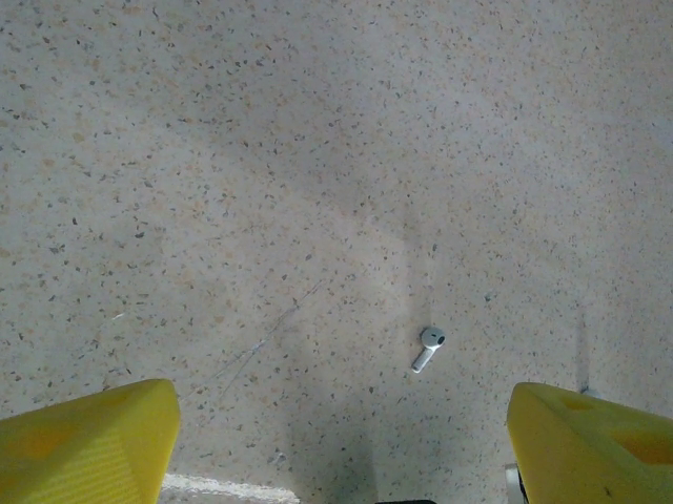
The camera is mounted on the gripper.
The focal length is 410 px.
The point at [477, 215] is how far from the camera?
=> Around 12.0 in
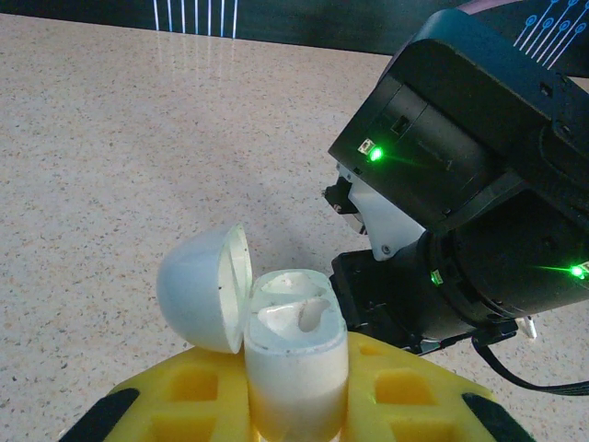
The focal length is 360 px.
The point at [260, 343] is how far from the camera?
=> Around 2.5 in
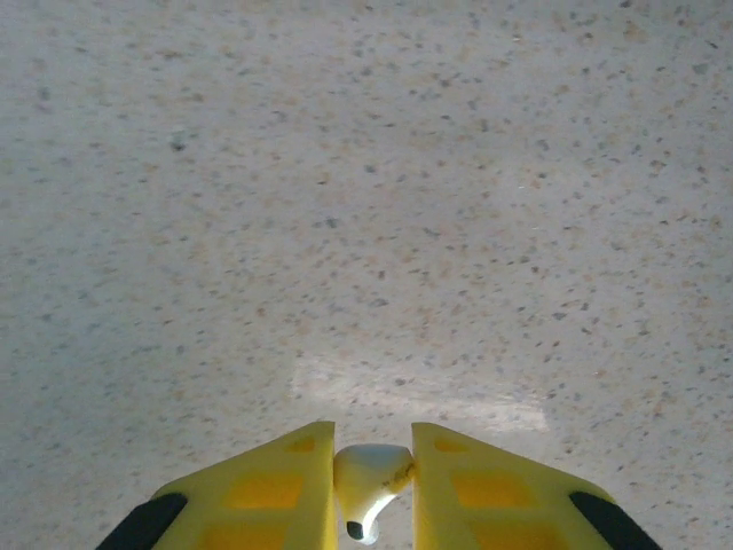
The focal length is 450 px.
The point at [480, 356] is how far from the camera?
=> Around 7.3 in
